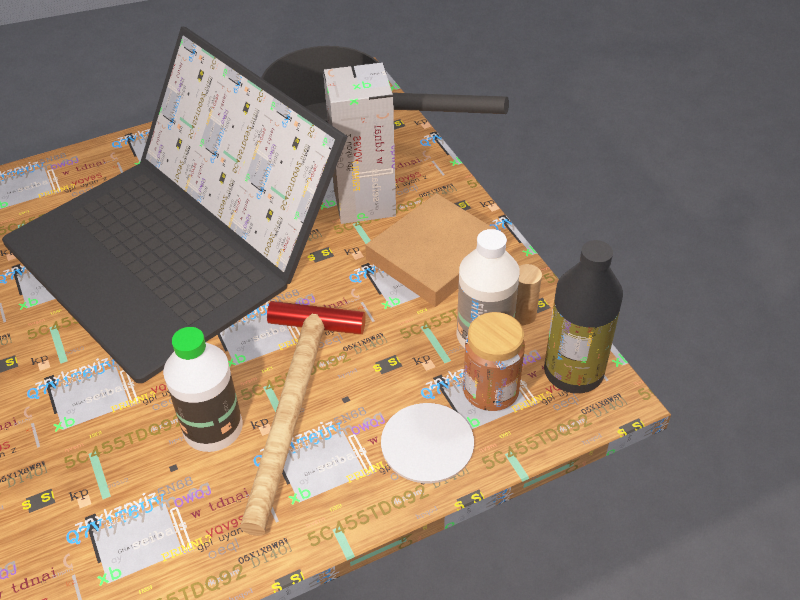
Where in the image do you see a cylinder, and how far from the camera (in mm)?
(528,294), 1056 mm

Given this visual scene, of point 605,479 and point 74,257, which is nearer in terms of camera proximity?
point 74,257

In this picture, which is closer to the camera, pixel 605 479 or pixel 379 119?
pixel 379 119

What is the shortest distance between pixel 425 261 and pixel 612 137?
1.818 m

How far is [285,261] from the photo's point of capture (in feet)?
3.696

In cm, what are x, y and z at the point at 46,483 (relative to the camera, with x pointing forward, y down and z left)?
(96.4, 18.7, 35.9)

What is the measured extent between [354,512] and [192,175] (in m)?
0.516

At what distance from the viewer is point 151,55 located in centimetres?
311.6

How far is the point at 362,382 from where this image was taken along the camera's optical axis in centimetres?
104.4

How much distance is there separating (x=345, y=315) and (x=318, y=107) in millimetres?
425

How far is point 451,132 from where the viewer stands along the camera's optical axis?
281.9cm

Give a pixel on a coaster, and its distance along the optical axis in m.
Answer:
(427,443), 0.984 m

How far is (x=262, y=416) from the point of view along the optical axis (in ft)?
3.331

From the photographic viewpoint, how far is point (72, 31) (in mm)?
3221

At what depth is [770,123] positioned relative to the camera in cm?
282.3

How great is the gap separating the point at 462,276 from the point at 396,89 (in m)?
0.501

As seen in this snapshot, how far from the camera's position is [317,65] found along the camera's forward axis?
1.336 meters

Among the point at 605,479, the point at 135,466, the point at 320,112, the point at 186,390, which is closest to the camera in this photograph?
the point at 186,390

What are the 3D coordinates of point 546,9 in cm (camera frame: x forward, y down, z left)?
(326.5, -100.0, -50.4)
